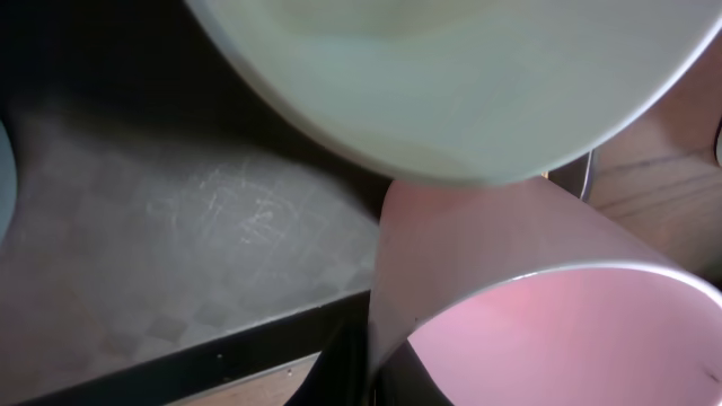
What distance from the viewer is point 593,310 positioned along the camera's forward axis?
0.362 ft

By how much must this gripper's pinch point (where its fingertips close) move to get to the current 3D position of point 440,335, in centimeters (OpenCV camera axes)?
(2.7, 1.1, 2.9)

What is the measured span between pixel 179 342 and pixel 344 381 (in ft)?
0.40

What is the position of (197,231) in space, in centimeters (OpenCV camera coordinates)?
(-6.0, 1.0, 13.3)

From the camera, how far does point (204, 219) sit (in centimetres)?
13.2

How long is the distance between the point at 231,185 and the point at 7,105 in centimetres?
6.3

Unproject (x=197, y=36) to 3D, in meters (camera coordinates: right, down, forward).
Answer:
(-0.049, -0.049, 0.107)

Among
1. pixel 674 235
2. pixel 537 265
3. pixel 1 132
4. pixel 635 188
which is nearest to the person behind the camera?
pixel 537 265

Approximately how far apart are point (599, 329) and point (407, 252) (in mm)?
66

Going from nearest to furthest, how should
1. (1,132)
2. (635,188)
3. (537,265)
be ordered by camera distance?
(537,265)
(1,132)
(635,188)

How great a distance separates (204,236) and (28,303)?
0.208 feet

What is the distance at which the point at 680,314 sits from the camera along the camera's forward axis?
0.09 meters

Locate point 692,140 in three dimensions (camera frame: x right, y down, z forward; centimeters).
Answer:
(17.3, -3.3, 19.2)

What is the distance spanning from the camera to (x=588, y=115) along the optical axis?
0.174ft

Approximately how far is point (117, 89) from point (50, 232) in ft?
0.18

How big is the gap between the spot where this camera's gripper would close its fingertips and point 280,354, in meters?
0.08

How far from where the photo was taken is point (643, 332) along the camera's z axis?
0.10m

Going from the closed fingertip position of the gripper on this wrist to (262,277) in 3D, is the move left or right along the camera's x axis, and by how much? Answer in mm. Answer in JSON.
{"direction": "left", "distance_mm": 41}

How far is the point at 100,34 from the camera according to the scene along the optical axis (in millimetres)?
100

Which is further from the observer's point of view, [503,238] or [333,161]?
[333,161]

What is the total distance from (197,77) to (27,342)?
0.12 metres

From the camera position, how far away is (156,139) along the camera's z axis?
4.55 inches

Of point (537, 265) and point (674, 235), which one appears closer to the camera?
point (537, 265)

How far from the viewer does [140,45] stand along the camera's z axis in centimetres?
10.4

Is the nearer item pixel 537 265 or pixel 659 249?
pixel 537 265

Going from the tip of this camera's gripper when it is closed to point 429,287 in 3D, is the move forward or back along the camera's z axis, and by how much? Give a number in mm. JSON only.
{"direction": "back", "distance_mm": 21}

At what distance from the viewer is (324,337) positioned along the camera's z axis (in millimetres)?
164
